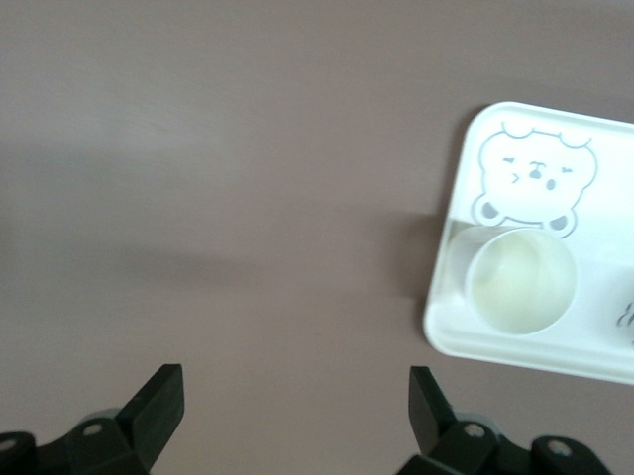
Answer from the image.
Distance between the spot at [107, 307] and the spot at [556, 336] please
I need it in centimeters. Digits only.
41.1
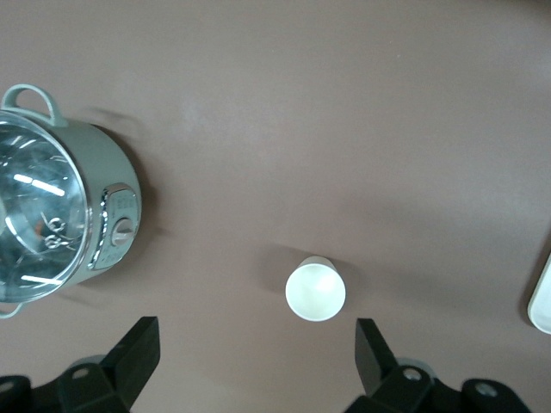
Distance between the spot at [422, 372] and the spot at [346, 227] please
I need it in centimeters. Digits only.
39.9
